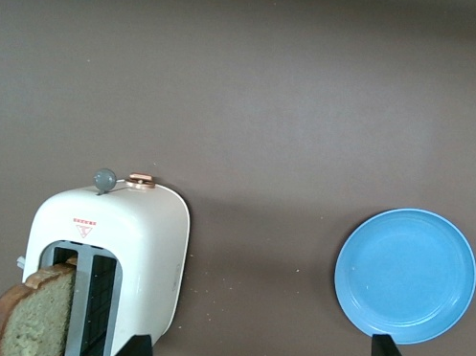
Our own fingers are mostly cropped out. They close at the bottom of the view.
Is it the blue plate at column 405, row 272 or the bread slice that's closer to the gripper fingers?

That would be the bread slice.

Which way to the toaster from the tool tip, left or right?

Left!

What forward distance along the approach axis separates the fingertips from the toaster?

It's 8.4 inches.

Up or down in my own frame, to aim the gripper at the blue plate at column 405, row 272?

It's down.

